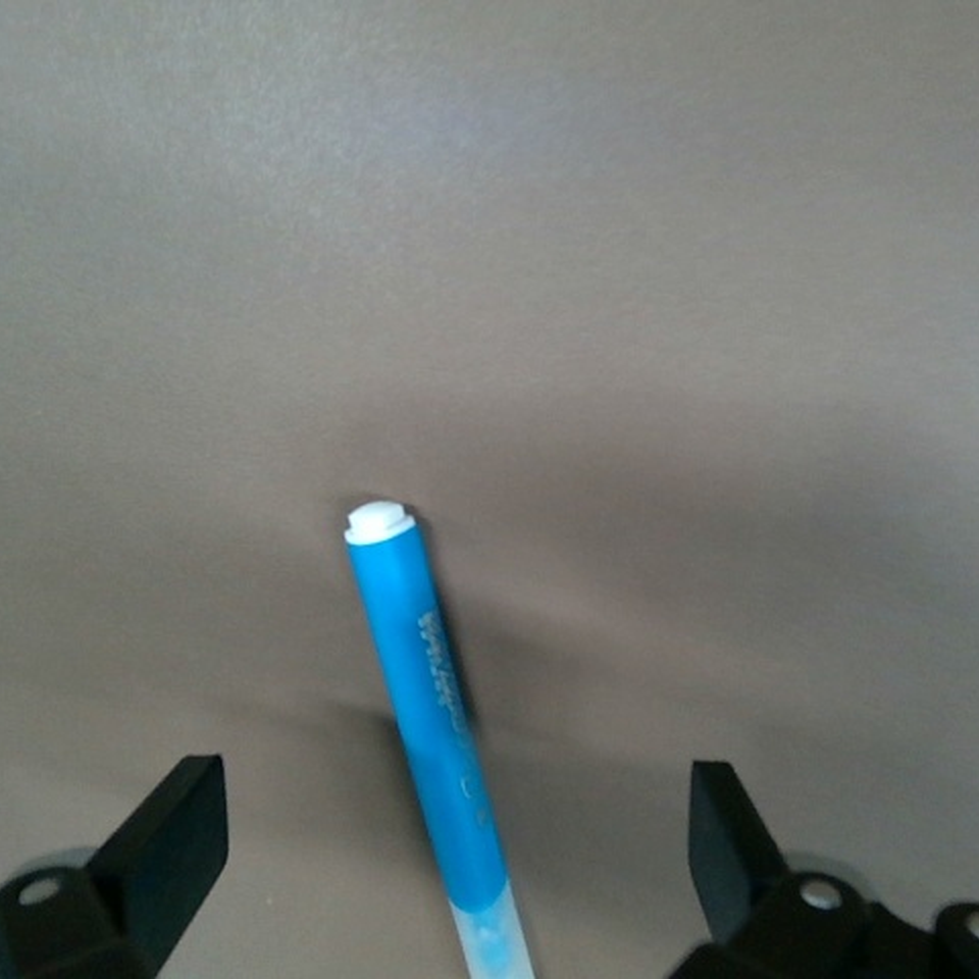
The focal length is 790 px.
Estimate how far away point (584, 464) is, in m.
0.17
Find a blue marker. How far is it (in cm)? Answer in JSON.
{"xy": [384, 541], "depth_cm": 16.1}
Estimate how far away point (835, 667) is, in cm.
17.3
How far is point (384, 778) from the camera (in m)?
0.19
